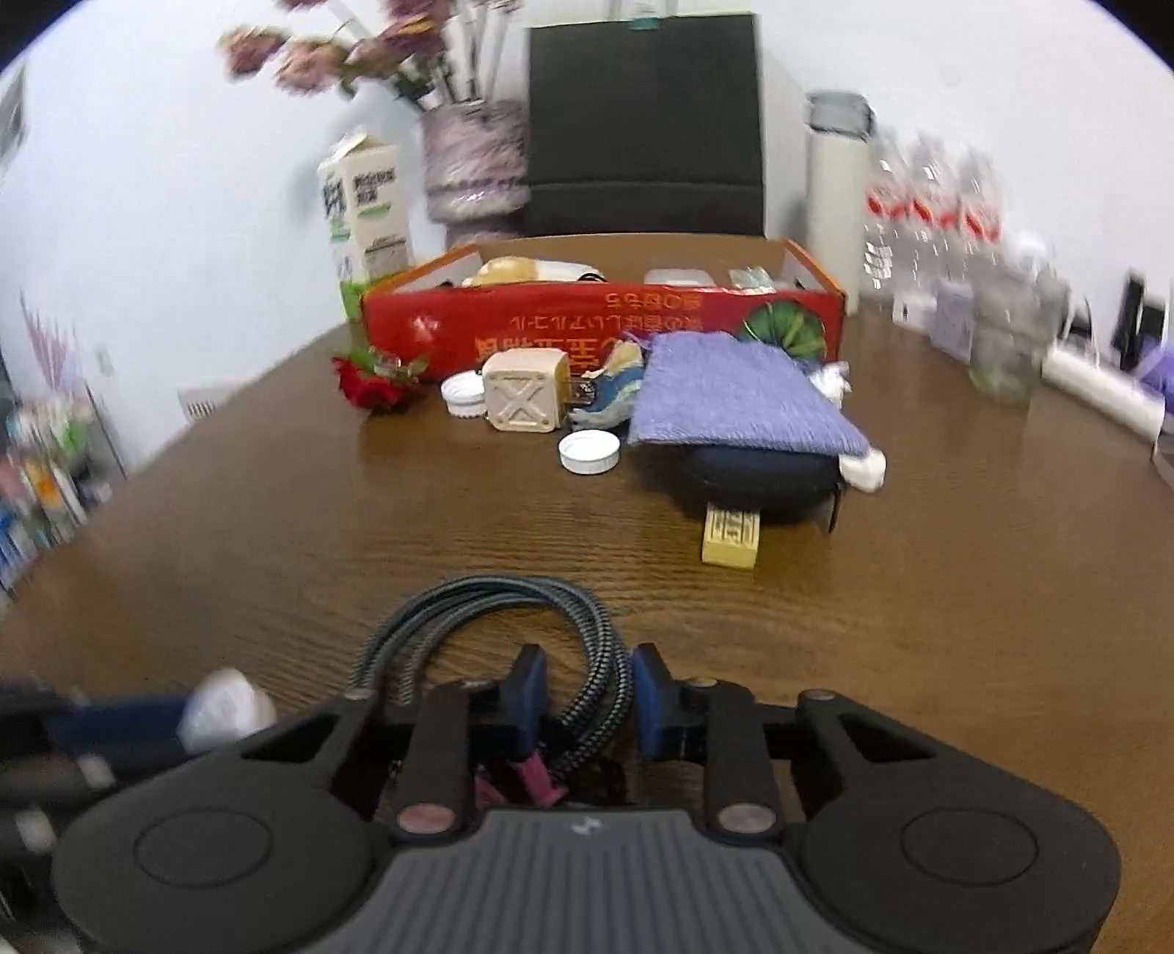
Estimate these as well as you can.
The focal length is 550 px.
Operator: If the disc and the beige cube seen at (525, 401) traded places, would the beige cube seen at (525, 401) then be on the left or right of the disc in the photo?
Robot: left
Operator: If the image were rotated 180 degrees, which side of the white cap seen at (589, 452) would the disc be on, left or right?
Robot: right
Operator: If you read the photo like a line of Hebrew text, does the dark case seen at (764, 478) come after or before the middle?
Robot: before
Operator: Suppose the gripper picks items starting from the bottom of the frame and working up. Which of the disc or the white cap seen at (589, 452) does it pick second?
Robot: the white cap
